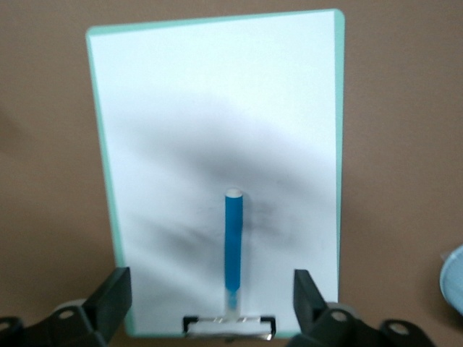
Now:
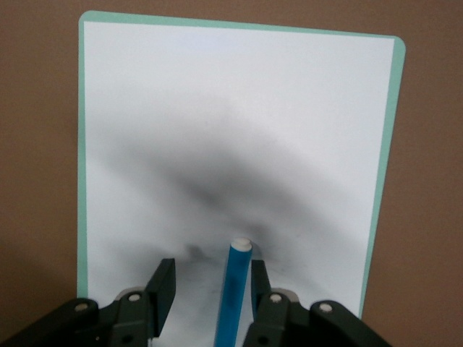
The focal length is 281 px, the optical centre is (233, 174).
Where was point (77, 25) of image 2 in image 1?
[84, 39]
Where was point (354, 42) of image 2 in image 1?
[301, 19]
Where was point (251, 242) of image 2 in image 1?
[241, 191]
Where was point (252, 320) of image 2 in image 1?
[251, 254]
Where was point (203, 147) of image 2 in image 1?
[193, 121]
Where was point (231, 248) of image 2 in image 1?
[226, 197]
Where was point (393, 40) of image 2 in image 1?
[332, 12]
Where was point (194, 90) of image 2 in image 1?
[180, 77]
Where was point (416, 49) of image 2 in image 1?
[353, 16]
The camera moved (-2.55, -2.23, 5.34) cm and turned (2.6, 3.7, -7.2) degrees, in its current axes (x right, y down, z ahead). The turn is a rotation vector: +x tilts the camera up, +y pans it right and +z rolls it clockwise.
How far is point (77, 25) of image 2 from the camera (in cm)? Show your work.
Match in image 1: (84, 39)
Lens distortion: small
Without the rotation = (84, 39) rotated by (-2.6, -3.7, 7.2) degrees = (81, 31)
Disparity in y = 31 - 25 = 6 px, too small to triangulate
Estimated depth: about 19.2 cm
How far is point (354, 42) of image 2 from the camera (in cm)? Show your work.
Match in image 1: (301, 19)
Lens distortion: small
Without the rotation = (301, 19) rotated by (-2.6, -3.7, 7.2) degrees = (298, 46)
Disparity in x = 298 - 354 = -56 px
Pixels from centre = 298 - 233 = 65 px
Depth = (focal length * move right - pixels from centre * move ahead) / disparity = (281 * (-2.55) - 65 * 5.34) / (-56) = (-716.55 - 347.1) / (-56) = -1063.65 / (-56) = 19.0 cm
